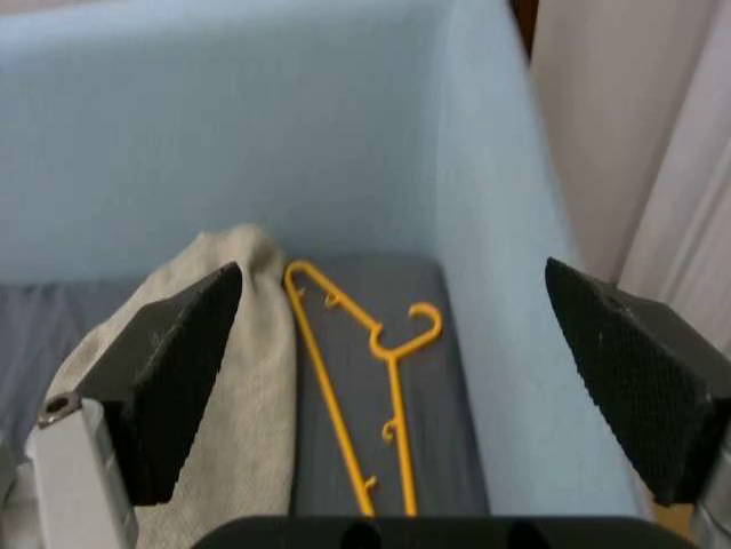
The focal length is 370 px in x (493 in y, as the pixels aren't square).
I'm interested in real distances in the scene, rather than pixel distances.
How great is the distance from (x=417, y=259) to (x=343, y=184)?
175mm

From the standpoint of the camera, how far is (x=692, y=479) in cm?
7.2

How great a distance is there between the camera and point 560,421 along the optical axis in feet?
0.889

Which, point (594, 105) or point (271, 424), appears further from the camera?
point (594, 105)

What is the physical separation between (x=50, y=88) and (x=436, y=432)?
2.572 feet

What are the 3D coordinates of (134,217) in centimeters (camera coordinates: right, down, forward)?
(-45.5, -8.6, 73.8)

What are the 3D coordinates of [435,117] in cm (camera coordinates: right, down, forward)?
(12.6, -20.1, 62.8)

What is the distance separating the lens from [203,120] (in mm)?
665

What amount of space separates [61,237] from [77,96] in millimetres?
235

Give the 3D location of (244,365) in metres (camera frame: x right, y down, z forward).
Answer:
(-0.150, 0.087, 0.478)

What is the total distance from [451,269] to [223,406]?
365mm

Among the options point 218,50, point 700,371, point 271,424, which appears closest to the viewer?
point 700,371

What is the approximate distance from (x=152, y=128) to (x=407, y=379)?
1.851ft

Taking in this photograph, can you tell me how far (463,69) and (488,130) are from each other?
116 mm

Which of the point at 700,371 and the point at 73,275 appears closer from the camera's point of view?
the point at 700,371

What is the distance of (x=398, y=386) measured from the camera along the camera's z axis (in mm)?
508

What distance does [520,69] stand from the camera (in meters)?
0.466

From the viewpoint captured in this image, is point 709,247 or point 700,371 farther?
point 709,247

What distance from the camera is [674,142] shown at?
2.461ft

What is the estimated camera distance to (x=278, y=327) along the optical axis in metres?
0.524

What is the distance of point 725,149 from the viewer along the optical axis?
0.667 metres

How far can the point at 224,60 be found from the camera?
62.8cm

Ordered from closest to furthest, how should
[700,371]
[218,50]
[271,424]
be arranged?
1. [700,371]
2. [271,424]
3. [218,50]
